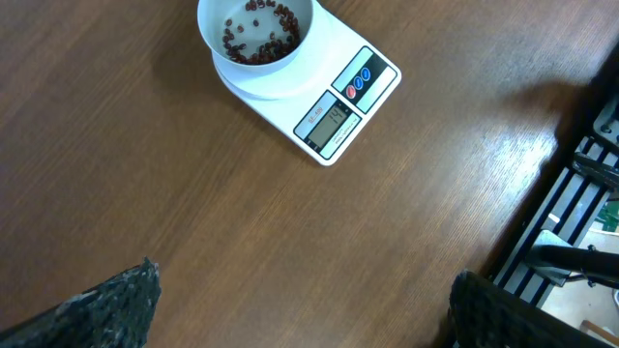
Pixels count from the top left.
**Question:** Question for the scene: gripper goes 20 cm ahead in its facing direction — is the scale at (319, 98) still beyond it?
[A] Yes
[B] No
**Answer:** [A] Yes

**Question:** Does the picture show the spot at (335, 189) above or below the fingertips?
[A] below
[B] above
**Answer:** [B] above

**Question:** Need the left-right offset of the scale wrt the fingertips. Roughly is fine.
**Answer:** Right 1 cm.

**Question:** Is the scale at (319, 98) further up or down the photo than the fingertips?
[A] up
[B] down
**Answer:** [A] up

